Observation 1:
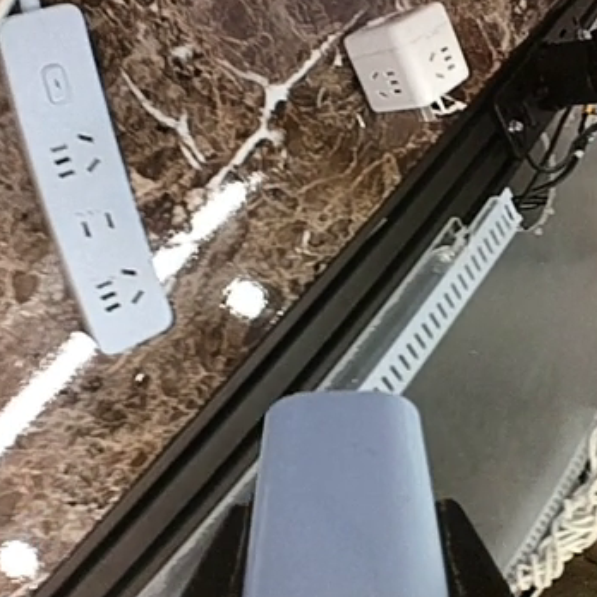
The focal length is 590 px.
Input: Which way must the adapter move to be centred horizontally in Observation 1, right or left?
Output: right
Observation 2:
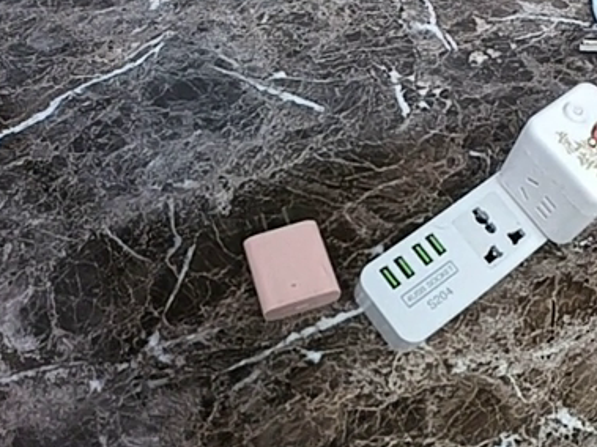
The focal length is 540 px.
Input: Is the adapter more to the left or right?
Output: right
